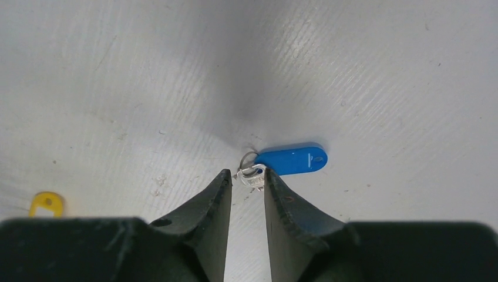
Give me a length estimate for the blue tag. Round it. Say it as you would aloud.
Four centimetres

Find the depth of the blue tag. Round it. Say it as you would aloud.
Seventeen centimetres

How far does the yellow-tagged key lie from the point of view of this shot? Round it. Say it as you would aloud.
Nineteen centimetres

